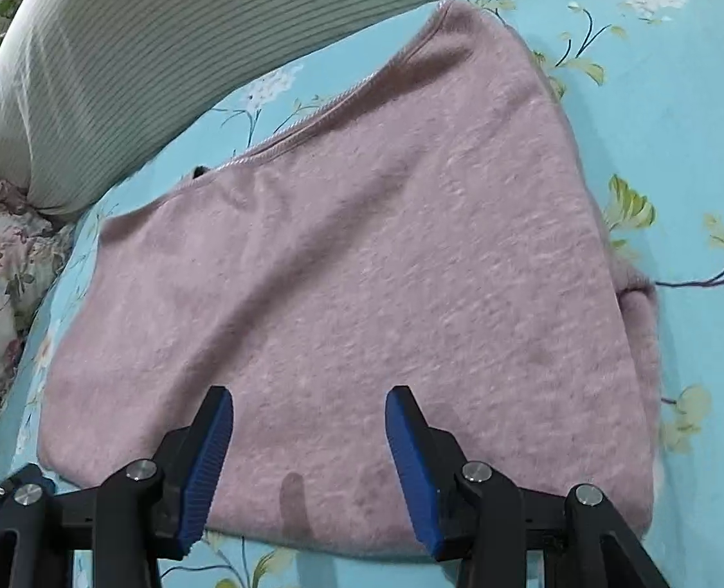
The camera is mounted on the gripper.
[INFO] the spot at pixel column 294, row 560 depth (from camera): 143 millimeters
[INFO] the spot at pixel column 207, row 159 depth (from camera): 394 millimeters
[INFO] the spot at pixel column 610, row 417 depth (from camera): 97 millimeters
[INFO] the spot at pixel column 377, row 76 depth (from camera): 245 millimeters
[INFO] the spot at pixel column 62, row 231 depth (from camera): 600 millimeters
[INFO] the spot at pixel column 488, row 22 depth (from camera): 196 millimeters
